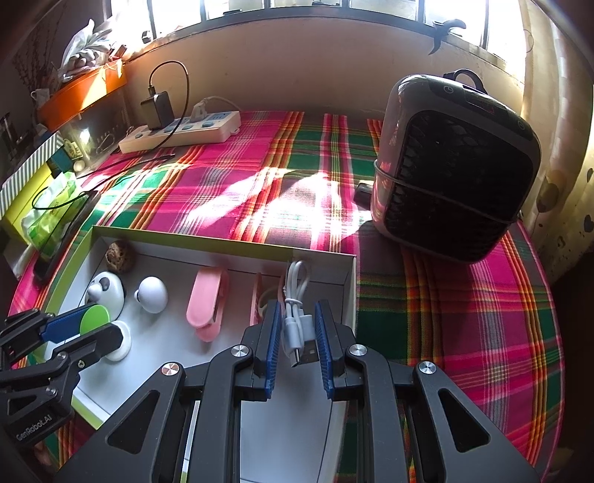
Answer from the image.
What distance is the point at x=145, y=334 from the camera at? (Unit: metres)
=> 0.133 m
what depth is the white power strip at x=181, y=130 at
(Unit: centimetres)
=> 29.6 cm
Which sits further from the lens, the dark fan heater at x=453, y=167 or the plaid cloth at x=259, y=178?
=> the plaid cloth
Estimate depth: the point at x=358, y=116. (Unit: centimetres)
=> 35.8 cm
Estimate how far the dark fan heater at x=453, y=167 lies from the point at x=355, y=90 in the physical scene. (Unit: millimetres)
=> 336 mm
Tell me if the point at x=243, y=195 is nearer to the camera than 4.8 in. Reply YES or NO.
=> NO
